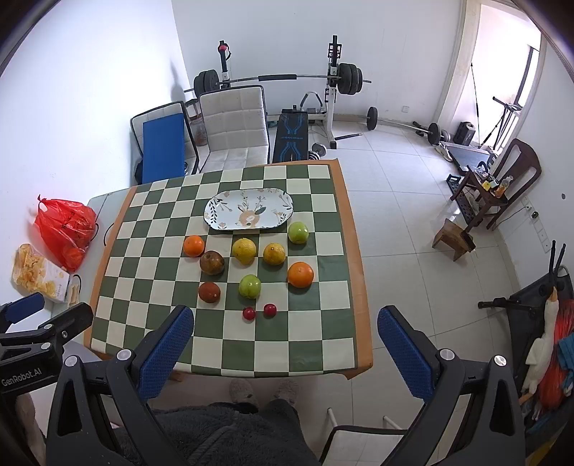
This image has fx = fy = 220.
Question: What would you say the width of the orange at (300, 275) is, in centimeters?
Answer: Around 6.2 cm, I'd say.

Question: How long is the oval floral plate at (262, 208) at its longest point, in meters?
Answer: 0.272 m, roughly.

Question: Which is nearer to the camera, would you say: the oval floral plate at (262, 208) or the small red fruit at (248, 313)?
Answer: The small red fruit is the nearer one.

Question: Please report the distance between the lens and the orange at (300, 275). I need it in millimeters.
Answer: It's about 521 mm away.

